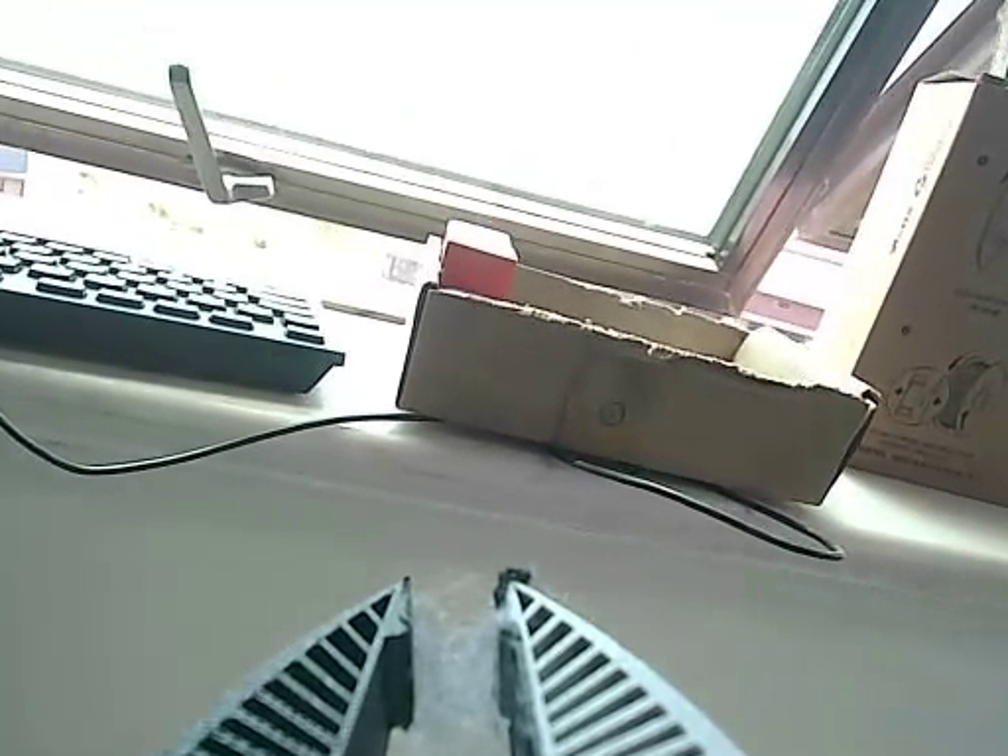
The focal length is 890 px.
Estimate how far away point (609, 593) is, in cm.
40.0
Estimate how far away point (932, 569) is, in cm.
39.1
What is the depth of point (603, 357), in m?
0.338
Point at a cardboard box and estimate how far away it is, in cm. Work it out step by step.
Location: (611, 377)
Edge pixels: (415, 327), (858, 436)
Apparent span = √((858 − 415)² + (436 − 327)²) = 456 px
Physical span ≈ 18.2 cm
Distance from the camera = focal length × physical span / apparent span = 890 × 18.2 / 456 = 35.5 cm
